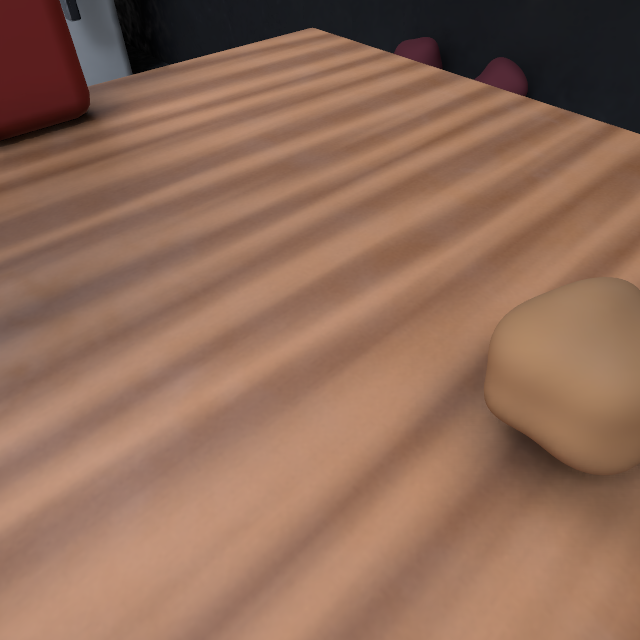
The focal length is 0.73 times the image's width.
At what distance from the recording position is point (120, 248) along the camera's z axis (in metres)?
0.296

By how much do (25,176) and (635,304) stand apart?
1.299 feet

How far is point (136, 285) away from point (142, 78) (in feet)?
1.084

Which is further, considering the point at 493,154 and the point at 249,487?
the point at 493,154

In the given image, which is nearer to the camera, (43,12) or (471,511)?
(471,511)

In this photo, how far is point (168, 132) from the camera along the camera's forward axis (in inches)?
16.07

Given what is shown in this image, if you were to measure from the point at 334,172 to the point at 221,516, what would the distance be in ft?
0.877

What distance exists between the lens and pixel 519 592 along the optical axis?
0.542 feet

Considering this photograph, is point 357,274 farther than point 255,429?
Yes

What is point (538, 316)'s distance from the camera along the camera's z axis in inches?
6.82

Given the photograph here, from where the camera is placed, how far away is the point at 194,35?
64.72 inches

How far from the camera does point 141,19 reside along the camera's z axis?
6.059 ft

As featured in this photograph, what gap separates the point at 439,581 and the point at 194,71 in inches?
20.77

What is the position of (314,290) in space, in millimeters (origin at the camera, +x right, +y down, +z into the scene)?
(-3, -17, 271)

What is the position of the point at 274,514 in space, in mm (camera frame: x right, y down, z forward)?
(-18, 75, 183)

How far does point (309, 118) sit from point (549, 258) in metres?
0.251

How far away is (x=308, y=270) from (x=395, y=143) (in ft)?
0.592

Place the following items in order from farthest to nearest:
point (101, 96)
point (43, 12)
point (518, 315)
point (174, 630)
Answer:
1. point (101, 96)
2. point (43, 12)
3. point (518, 315)
4. point (174, 630)

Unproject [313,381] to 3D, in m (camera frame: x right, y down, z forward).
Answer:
(-0.003, 0.029, 0.227)

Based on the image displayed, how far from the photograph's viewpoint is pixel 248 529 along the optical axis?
179mm

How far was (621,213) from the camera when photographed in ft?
1.083

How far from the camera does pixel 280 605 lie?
161 millimetres

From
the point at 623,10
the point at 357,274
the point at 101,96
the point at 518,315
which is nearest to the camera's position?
the point at 518,315
